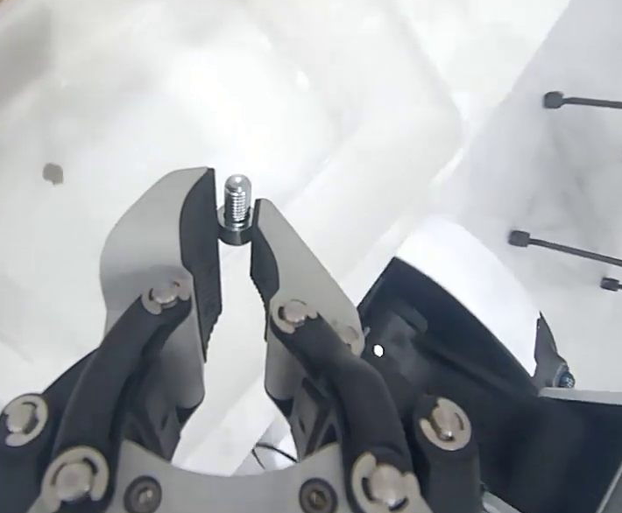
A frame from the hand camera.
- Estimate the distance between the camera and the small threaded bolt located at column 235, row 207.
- ~12.0 centimeters
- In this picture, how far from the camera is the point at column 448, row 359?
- ~94.8 centimeters
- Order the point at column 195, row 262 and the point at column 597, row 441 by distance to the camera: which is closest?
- the point at column 195, row 262
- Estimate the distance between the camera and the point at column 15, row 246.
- ~21.8 centimeters
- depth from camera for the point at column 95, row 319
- ~25.7 centimeters
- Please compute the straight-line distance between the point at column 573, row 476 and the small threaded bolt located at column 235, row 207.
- ~90.5 centimeters
